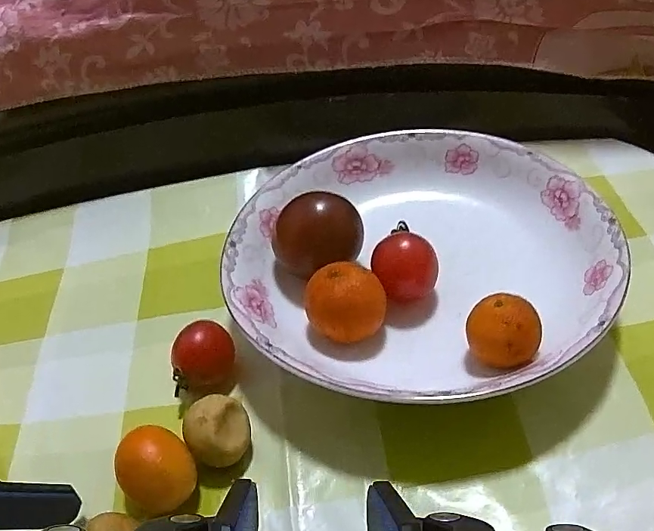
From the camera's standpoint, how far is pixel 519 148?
0.958 feet

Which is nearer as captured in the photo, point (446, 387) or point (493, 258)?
point (446, 387)

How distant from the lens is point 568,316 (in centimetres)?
22.7

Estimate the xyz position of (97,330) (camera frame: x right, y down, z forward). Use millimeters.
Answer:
(-121, 32, 278)

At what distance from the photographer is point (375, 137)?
0.317m

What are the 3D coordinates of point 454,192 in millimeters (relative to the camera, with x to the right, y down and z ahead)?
(71, -42, 307)

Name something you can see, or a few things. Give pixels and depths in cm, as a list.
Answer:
- bed [310, 16]: 31.9 cm

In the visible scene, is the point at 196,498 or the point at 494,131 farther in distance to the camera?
the point at 494,131

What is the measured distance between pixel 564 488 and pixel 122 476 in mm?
166

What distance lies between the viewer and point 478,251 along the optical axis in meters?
0.275

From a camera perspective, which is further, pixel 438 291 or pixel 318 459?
pixel 438 291

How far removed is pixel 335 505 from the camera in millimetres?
192

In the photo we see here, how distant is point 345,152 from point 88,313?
168mm

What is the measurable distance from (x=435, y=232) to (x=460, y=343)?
75 mm

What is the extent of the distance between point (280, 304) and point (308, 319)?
15mm

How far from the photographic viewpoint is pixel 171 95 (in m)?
0.344

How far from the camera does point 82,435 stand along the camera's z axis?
22.8cm

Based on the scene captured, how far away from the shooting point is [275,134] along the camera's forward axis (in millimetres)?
349
